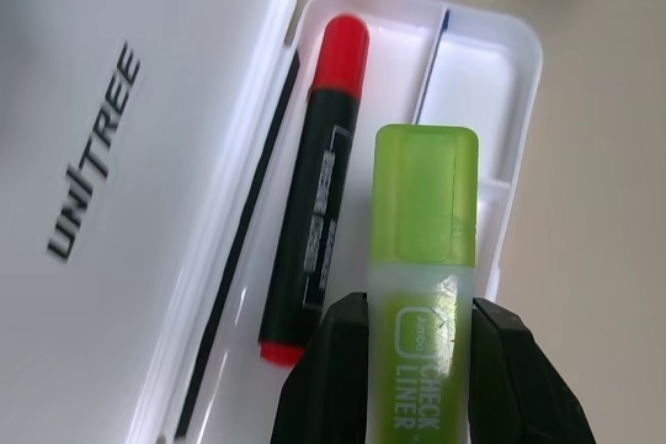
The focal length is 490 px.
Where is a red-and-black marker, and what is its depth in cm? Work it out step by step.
Location: (313, 196)
Edge pixels: (290, 185), (341, 195)
Span in the image = √((341 - 290)² + (195 - 185)²) = 52 px
Physical span ≈ 1.7 cm
Distance from the camera = focal length × physical span / span in the image = 490 × 1.7 / 52 = 16.0 cm
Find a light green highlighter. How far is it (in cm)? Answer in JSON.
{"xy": [421, 306], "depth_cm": 10.8}
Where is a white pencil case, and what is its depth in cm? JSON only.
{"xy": [99, 306], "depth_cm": 12.4}
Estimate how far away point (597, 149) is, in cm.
17.4
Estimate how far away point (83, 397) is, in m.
0.124
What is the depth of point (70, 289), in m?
0.115
